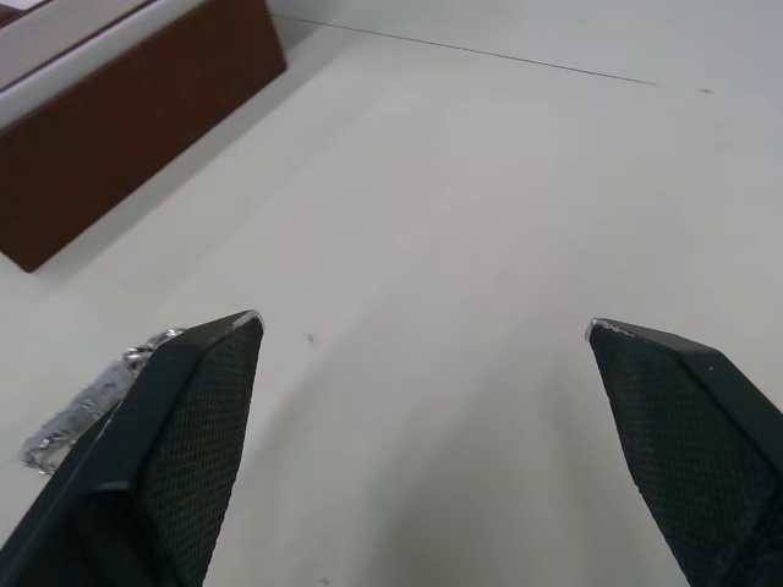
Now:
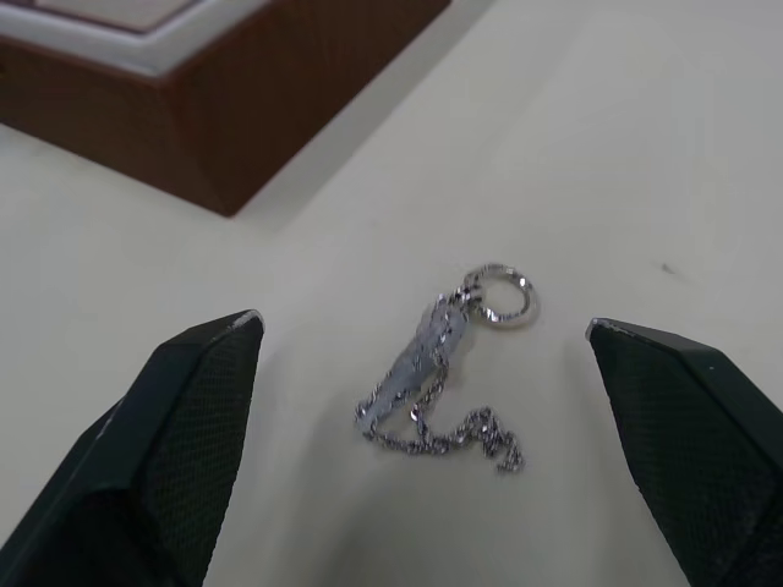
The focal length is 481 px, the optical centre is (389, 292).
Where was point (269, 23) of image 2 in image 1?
[37, 123]
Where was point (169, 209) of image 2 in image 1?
out of view
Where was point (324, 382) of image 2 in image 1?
[35, 417]
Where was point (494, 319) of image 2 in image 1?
hidden
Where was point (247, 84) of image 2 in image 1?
[24, 171]
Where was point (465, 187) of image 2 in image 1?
[211, 251]
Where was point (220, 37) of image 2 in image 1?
out of view
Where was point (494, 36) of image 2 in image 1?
[308, 99]
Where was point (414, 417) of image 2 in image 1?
hidden
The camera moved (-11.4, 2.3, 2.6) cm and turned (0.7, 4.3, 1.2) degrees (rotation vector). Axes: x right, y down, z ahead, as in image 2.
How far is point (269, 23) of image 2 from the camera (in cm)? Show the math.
In image 1: (37, 123)
Lens distortion: small
With the camera's turn undone = (37, 123) rotated by (-0.7, -4.3, -1.2) degrees = (-24, 128)
Disparity in x = -24 - 269 = -293 px
Pixels from centre = -24 - 389 = -413 px
Depth = (focal length * move right - pixels from centre * move ahead) / disparity = (481 * (-11.4) - (-413) * 2.6) / (-293) = (-5483.4 - (-1073.8)) / (-293) = -4409.6 / (-293) = 15.0 cm
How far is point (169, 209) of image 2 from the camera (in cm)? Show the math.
In image 1: out of view, so can't triangulate
Estimated depth: about 17.6 cm
